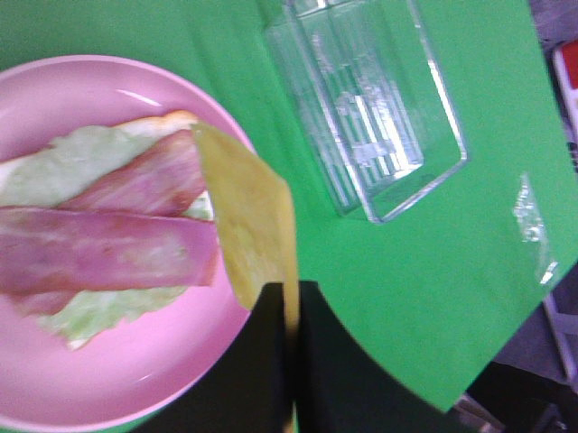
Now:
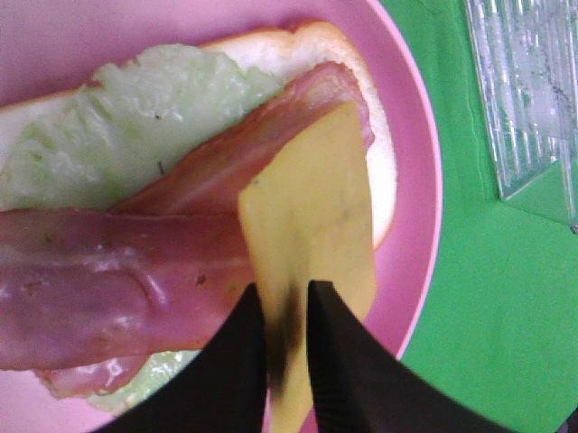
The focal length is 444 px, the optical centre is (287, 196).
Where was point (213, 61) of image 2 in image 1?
[115, 133]
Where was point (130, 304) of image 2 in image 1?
[66, 261]
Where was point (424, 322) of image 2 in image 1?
hidden
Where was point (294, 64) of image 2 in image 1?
[163, 133]
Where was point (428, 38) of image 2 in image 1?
[267, 117]
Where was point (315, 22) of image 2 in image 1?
[176, 111]
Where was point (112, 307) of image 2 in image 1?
[55, 261]
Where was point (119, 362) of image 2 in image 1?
[60, 295]
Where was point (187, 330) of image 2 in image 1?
[101, 279]
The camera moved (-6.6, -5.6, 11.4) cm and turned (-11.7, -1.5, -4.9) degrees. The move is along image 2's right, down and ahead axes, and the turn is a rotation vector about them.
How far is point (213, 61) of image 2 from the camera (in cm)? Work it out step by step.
Match in image 1: (115, 133)
Lens distortion: small
Corrected for the turn = (115, 133) rotated by (11.7, 1.5, 4.9) degrees = (129, 23)
Shift in x = 129 - 213 = -84 px
Pixels from centre = 129 - 287 = -158 px
Depth = (focal length × move right - pixels from centre × move ahead) / shift = (444 × (-6.6) - (-158) × 11.4) / (-84) = (-2930.4 - (-1801.2)) / (-84) = -1129.2 / (-84) = 13.4 cm
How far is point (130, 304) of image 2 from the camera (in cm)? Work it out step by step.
Match in image 1: (66, 261)
Lens distortion: small
Corrected for the turn = (66, 261) rotated by (11.7, 1.5, 4.9) degrees = (81, 151)
Shift in y = 151 - 304 = -153 px
Pixels from centre = 151 - 196 = -45 px
Depth = (focal length × move down - pixels from centre × move ahead) / shift = (444 × (-5.6) - (-45) × 11.4) / (-153) = (-2486.4 - (-513)) / (-153) = -1973.4 / (-153) = 12.9 cm
